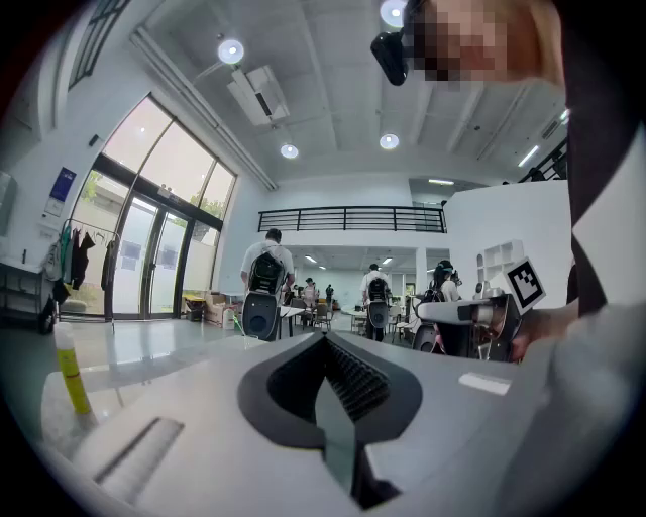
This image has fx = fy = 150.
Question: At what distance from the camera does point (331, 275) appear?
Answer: Roughly 747.4 centimeters

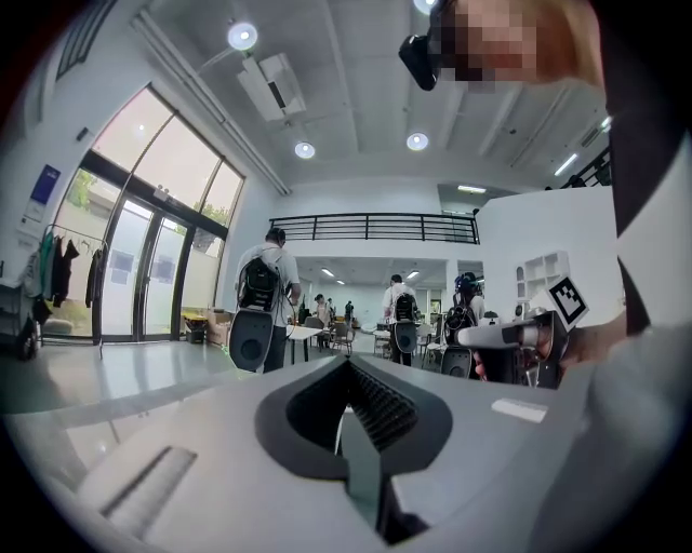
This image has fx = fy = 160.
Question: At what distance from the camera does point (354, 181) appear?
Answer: Roughly 453.7 centimeters

